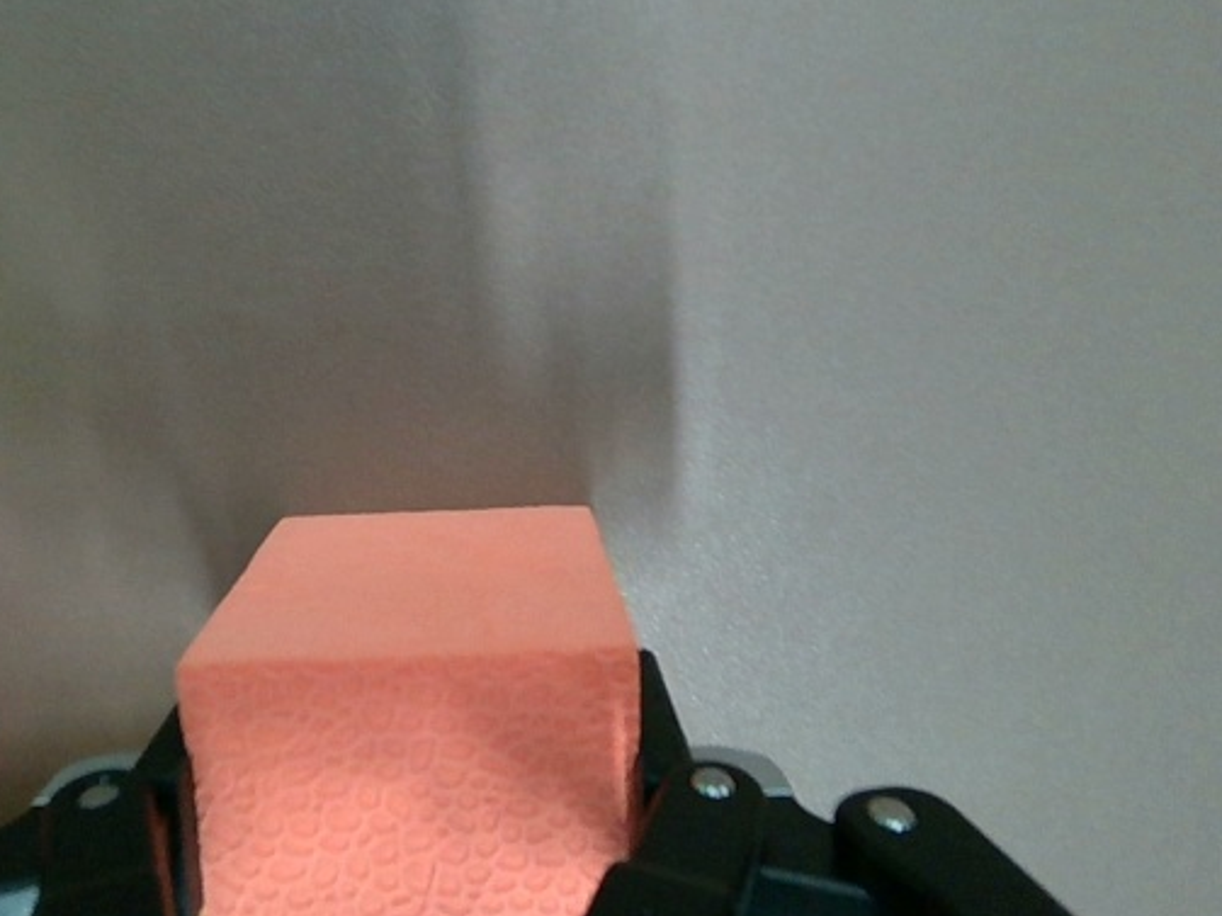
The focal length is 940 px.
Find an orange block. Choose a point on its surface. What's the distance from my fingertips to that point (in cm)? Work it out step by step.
Where the fingertips would meet: at (431, 686), depth ≈ 16.4 cm
Orange block: at (409, 686), depth ≈ 11.6 cm
Forward = object depth - fingertip depth = 11.6 - 16.4 = -4.8 cm
Right of the fingertips ≈ 0.0 cm
Down from the fingertips ≈ -1.7 cm
Straight-line distance = sqrt(forward^2 + right^2 + down^2) = sqrt((-4.8)^2 + 0.0^2 + (-1.7)^2) = 5.1 cm
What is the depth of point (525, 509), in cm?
18.0
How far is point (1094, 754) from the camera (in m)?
0.19
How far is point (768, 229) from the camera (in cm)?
17.5
